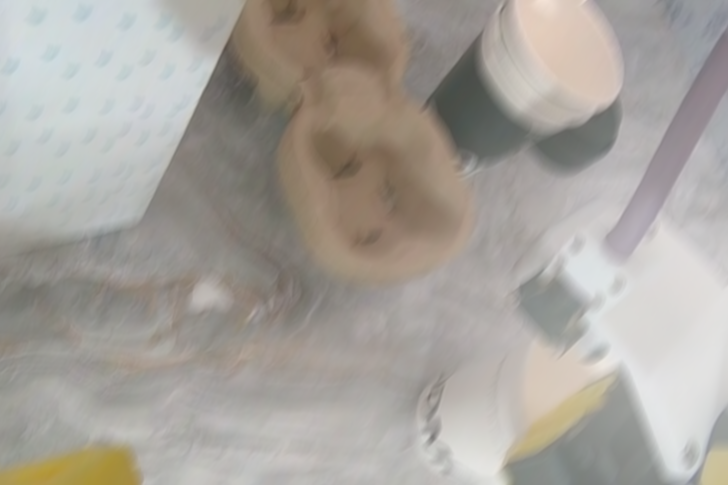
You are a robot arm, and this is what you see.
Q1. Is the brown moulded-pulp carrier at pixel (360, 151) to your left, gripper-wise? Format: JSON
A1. {"answer": true}

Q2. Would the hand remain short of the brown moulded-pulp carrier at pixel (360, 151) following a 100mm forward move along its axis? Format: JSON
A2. {"answer": true}

